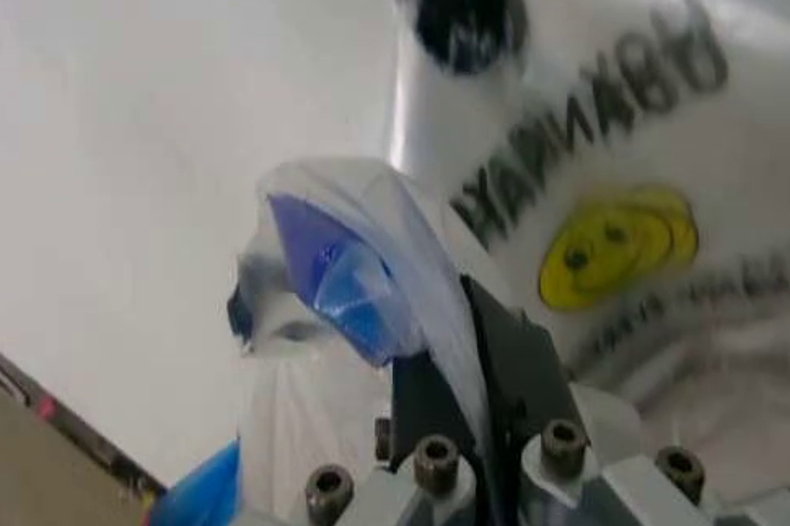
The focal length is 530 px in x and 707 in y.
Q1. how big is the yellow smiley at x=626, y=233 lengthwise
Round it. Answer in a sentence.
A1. The longest visible dimension of the yellow smiley at x=626, y=233 is 11 cm.

